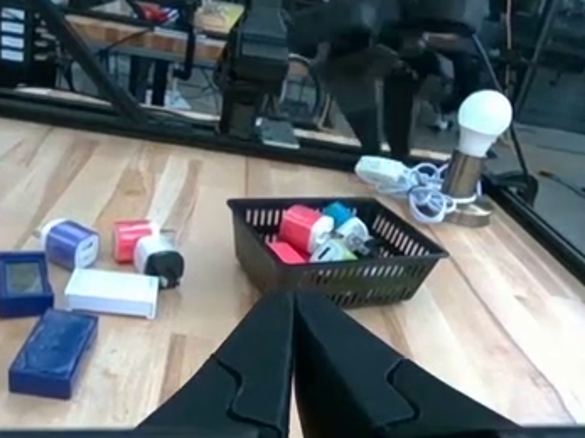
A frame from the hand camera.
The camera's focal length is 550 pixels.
- So how far away from us is point x=400, y=413 in this picture? Tell me briefly.
- Approximately 6.1 centimeters.
- Measure the straight-line distance from point x=275, y=317 to point x=255, y=241. Tell me briefly.
- It comes to 33.9 centimeters.
- Is it point x=255, y=241 or point x=203, y=128 that's farther from the camera? Tell me briefly.
- It would be point x=203, y=128.
- Tell me the distance from the viewpoint to point x=317, y=310. Tell me briefly.
- Somewhere near 9.3 centimeters.
- Now find how far point x=317, y=310 is from point x=203, y=128. Tell me briefly.
- It comes to 70.0 centimeters.
- Distance from point x=400, y=413 to point x=304, y=315? Tell me briefly.
- approx 3.2 centimeters
- I need to know which is nearer the camera, point x=304, y=315 or point x=29, y=423. Tell me briefly.
- The nearer one is point x=304, y=315.
